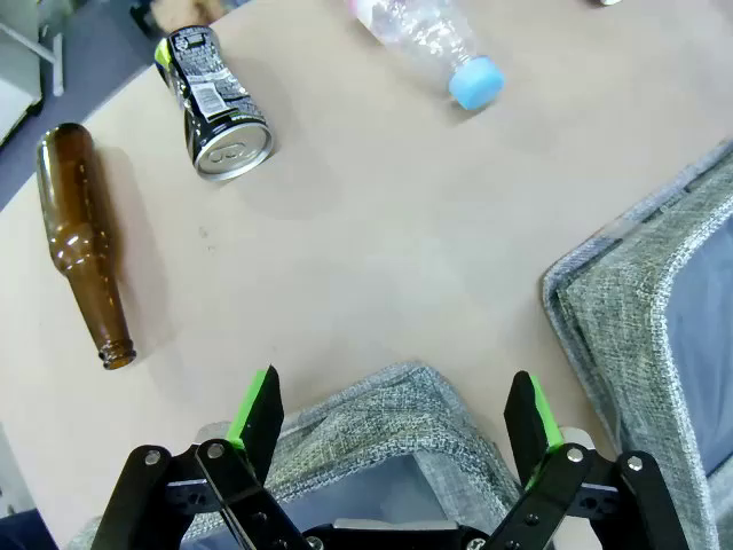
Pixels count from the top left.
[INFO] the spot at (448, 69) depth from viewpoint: 21.9 centimetres.
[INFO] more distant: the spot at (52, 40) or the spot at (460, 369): The spot at (52, 40).
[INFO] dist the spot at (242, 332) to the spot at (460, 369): 13.8 centimetres.
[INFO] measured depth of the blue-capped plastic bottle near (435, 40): 21.4 centimetres.
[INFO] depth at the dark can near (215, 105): 22.0 centimetres.
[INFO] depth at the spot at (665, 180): 22.2 centimetres.
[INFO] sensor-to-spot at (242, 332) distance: 25.7 centimetres.
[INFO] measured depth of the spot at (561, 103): 23.8 centimetres.
